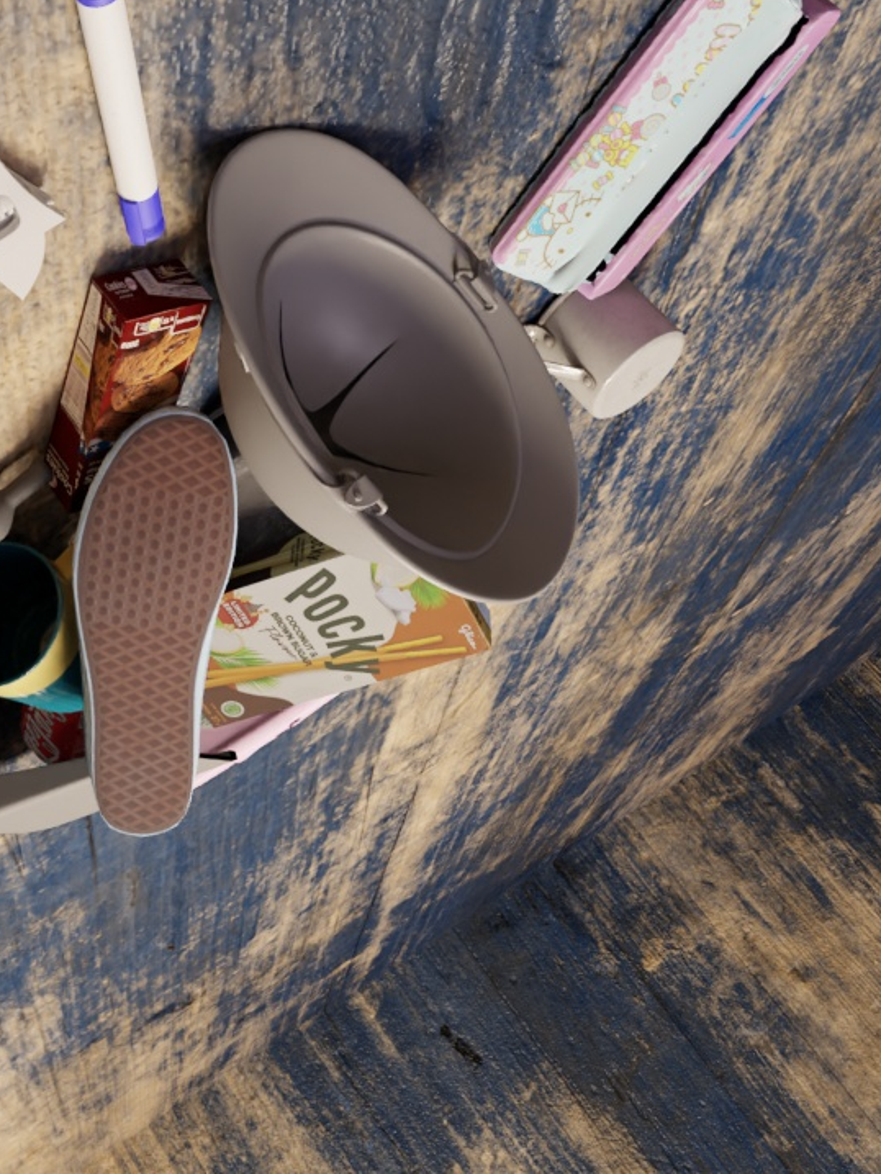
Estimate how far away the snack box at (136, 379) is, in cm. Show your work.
Edge pixels: (142, 266), (76, 508)
True size across the view ≈ 13.0 cm
Size in the image = sqrt((142 - 76)^2 + (508 - 266)^2) = 251 px
Focal length ≈ 1500 px
Distance = focal length * true size / size in the image = 1500 * 13.0 / 251 = 77.7 cm
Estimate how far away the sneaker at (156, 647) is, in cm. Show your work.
Edge pixels: (186, 409), (112, 829)
True size across the view ≈ 23.6 cm
Size in the image = sqrt((186 - 112)^2 + (829 - 409)^2) = 426 px
Distance = focal length * true size / size in the image = 1500 * 23.6 / 426 = 83.1 cm
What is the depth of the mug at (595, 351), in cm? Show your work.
Edge pixels: (557, 296), (652, 391)
True size across the view ≈ 9.1 cm
Size in the image = sqrt((652 - 557)^2 + (391 - 296)^2) = 134 px
Distance = focal length * true size / size in the image = 1500 * 9.1 / 134 = 101.9 cm
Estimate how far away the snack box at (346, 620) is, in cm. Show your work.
Edge pixels: (203, 700), (488, 618)
True size across the view ≈ 17.7 cm
Size in the image = sqrt((488 - 203)^2 + (700 - 618)^2) = 297 px
Distance = focal length * true size / size in the image = 1500 * 17.7 / 297 = 89.4 cm
